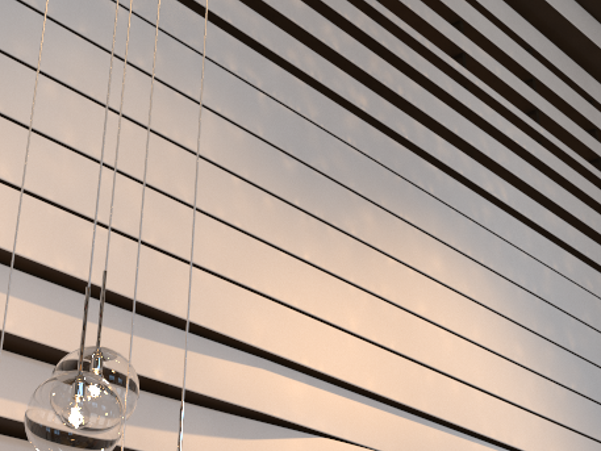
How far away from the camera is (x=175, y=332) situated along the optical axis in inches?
129

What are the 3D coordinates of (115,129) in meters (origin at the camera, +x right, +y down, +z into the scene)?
(-0.51, -0.26, 3.29)

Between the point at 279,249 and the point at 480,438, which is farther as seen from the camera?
the point at 480,438

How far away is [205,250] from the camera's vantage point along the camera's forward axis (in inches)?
134

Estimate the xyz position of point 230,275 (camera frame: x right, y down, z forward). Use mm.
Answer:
(-203, 149, 3446)

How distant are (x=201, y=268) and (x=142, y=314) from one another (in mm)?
245

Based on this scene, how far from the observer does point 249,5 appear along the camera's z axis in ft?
13.3

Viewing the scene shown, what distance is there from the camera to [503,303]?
457 cm

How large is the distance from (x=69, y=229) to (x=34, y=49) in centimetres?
50

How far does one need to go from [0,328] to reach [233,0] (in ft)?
4.92

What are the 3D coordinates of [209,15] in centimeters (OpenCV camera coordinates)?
(-29, -67, 381)

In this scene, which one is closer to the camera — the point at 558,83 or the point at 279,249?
the point at 279,249

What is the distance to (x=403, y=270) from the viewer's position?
4.12 metres

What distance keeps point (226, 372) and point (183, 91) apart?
2.82 ft

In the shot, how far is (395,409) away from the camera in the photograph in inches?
153

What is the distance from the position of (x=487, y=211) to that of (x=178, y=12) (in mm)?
1663

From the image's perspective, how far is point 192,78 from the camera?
11.8 feet

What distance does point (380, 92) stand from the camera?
176 inches

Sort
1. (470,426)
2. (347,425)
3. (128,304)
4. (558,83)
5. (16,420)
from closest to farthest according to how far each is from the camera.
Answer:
(16,420) < (128,304) < (347,425) < (470,426) < (558,83)

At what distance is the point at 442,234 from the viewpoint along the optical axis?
439cm

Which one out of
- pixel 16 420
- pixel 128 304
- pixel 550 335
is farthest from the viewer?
pixel 550 335

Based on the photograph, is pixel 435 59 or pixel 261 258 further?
pixel 435 59

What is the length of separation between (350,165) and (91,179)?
46.4 inches
